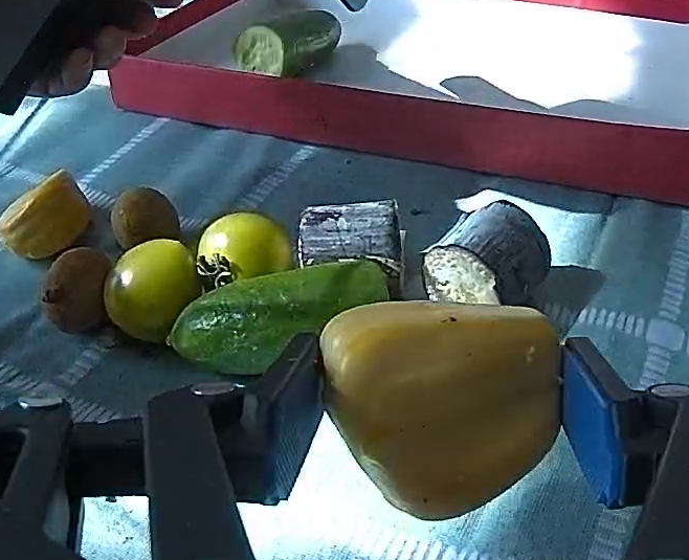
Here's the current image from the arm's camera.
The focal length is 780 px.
Depth reading at the spot at pixel [126, 202]? 30.4 cm
camera to the spot at pixel [427, 270] longer than camera to the spot at pixel [267, 474]? yes
Estimate the distance that separates the spot at pixel [50, 502] and the spot at pixel [2, 199]. 31.6 cm
Which is the more faraway one, the spot at pixel [50, 502] or the spot at pixel [2, 199]? the spot at pixel [2, 199]
Give the 3D distance separating the spot at pixel [20, 25] and the spot at pixel [267, 474]. 19.3 cm
Tell me the distance from the viewpoint to the spot at pixel [60, 354]. 26.7 cm
So how far away from us is the spot at pixel [20, 25] in this picture? 23.1 cm
